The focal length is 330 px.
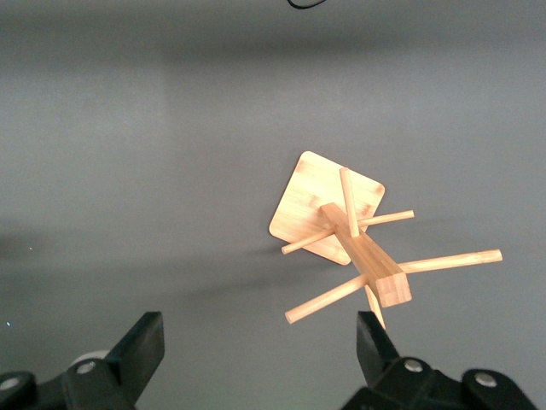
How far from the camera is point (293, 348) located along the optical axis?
630 mm

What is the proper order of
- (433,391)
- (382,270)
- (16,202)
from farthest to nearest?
(16,202), (382,270), (433,391)

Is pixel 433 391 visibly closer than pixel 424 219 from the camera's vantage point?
Yes

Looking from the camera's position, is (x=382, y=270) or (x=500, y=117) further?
(x=500, y=117)

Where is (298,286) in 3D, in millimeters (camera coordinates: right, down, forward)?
(42, 148, 611)

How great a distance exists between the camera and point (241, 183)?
0.58 metres

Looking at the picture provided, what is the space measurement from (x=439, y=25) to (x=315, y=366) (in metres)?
0.65

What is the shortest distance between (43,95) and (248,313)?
0.52 metres

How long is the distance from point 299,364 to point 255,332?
10.7 cm

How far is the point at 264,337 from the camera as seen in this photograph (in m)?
0.63

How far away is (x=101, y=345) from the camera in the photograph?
2.049ft

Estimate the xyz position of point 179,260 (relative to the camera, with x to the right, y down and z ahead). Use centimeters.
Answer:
(-17.4, 10.0, 60.1)

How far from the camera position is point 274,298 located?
61.4cm

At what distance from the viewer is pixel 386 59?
0.55 metres

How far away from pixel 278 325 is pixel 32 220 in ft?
1.59

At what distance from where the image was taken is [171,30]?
0.54 meters

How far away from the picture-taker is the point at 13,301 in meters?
0.61

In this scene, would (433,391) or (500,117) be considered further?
(500,117)

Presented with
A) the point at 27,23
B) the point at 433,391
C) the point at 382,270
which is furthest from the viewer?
the point at 27,23

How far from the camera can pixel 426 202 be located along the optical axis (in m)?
0.59

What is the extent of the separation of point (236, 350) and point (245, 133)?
15.98 inches

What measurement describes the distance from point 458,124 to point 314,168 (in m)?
0.26

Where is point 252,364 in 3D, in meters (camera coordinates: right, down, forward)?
(-0.043, 0.305, 0.634)
